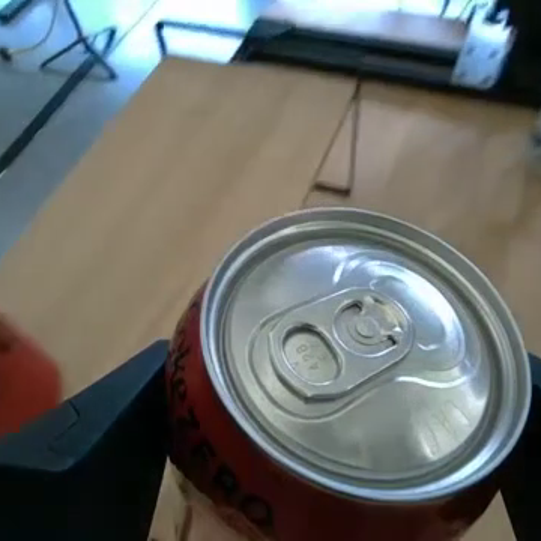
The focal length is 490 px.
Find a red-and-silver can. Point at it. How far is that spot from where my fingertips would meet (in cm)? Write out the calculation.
Where the fingertips would meet: pixel (309, 360), depth ~ 11.0 cm
Red-and-silver can: pixel (347, 370), depth ~ 7.6 cm
Ahead = object depth - fingertip depth = 7.6 - 11.0 = -3.4 cm
Right of the fingertips ~ 0.3 cm
Down from the fingertips ~ -0.4 cm
Straight-line distance = sqrt(ahead**2 + right**2 + down**2) = sqrt((-3.4)**2 + 0.3**2 + (-0.4)**2) = 3.4 cm
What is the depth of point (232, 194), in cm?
38.1
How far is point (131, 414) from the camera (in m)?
0.074
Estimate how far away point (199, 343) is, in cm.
7.9
